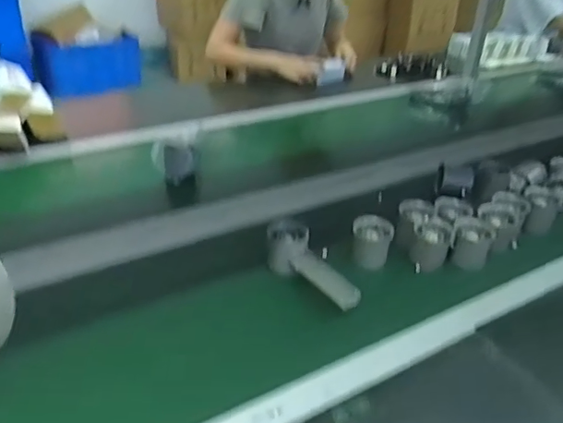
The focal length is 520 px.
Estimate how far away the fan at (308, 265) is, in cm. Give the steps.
Edges: (272, 222), (346, 311)
Actual size ≈ 15.2 cm
Size in the image = √((346 - 272)² + (311 - 222)²) = 116 px
Distance = focal length · actual size / size in the image = 520 · 15.2 / 116 = 68.1 cm
